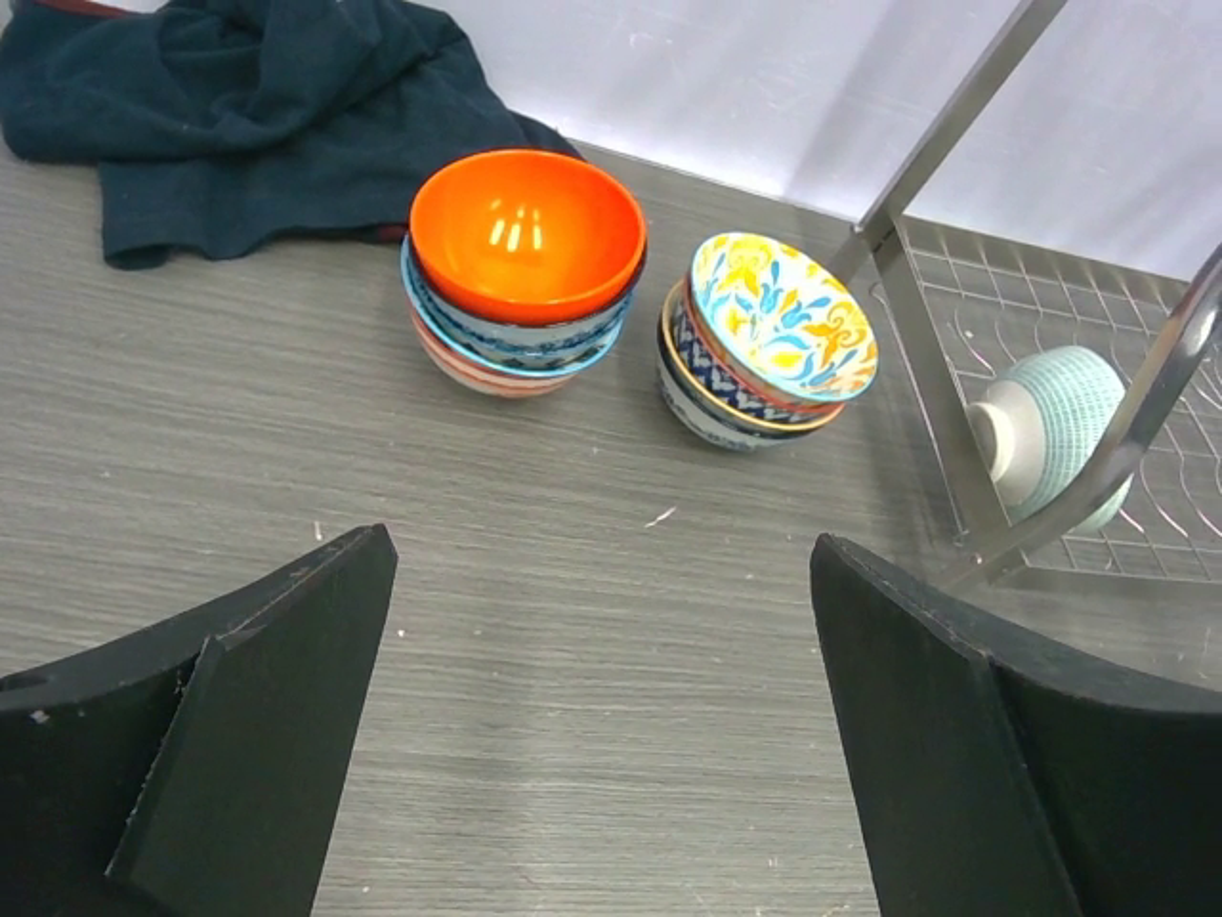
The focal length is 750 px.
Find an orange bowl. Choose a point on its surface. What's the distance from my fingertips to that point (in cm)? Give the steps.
Where the fingertips would meet: at (599, 547), depth ≈ 14.9 cm
Orange bowl: at (527, 237), depth ≈ 38.6 cm
Ahead = object depth - fingertip depth = 38.6 - 14.9 = 23.7 cm
Right of the fingertips ≈ -4.1 cm
Down from the fingertips ≈ -13.3 cm
Distance = √(ahead² + right² + down²) = √(23.7² + (-4.1)² + (-13.3)²) = 27.5 cm
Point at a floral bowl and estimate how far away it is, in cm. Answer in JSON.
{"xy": [778, 319], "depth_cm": 46.8}
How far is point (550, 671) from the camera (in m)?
0.369
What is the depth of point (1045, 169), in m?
0.643
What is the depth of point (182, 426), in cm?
37.7
